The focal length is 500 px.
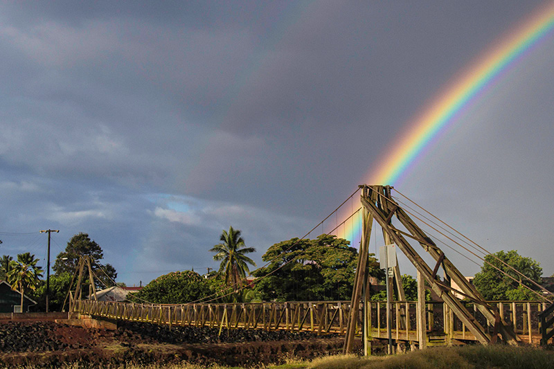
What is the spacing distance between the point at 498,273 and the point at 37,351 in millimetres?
46678

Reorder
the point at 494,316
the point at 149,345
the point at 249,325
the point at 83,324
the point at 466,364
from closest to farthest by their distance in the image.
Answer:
the point at 466,364 → the point at 494,316 → the point at 249,325 → the point at 149,345 → the point at 83,324

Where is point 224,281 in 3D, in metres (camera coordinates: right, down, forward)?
(-6.16, 11.42, 58.38)

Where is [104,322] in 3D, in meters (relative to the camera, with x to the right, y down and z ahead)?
(-15.09, 12.10, 43.28)

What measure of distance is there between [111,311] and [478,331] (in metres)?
33.6

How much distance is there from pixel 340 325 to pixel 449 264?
5746 millimetres

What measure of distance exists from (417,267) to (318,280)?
3334cm

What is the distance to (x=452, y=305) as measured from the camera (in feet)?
47.5

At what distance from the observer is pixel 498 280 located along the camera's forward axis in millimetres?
54688

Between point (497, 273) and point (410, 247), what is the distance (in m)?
43.4

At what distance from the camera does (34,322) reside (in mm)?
41844

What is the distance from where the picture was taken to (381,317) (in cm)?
3206

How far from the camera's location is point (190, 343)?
41.3 m

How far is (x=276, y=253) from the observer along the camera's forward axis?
5212 centimetres

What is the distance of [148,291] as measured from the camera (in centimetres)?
4788

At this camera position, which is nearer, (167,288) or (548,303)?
(548,303)

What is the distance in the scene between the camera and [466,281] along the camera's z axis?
50.8 feet

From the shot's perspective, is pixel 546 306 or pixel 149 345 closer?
pixel 546 306

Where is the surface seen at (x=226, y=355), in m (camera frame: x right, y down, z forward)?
(-3.88, 13.21, 38.28)

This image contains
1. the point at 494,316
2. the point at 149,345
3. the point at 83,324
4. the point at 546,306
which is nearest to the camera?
the point at 494,316

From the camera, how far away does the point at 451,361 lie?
9.63m

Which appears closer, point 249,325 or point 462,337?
point 462,337

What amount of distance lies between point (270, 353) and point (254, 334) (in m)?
6.67
